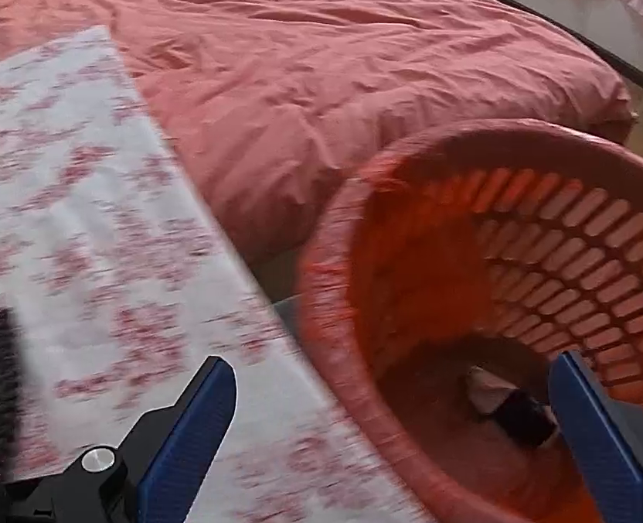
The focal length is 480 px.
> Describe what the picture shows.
A gripper with blue pads is held over a floral-patterned surface and an orange-red slotted basket, with a pink-covered bed behind them.
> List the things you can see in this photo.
There is a bed with a pink cover, a white surface with a reddish floral pattern, a plastic basket with a small dark and pale item inside, and the gripper's jaws.
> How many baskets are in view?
Just one
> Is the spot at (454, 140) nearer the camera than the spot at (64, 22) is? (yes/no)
yes
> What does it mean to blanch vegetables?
Boil them briefly, then cool them in ice water
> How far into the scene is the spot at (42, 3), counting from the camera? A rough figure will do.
~1175 mm
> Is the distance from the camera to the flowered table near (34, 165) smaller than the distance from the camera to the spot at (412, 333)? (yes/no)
yes
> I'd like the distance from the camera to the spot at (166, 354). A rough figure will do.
~175 mm
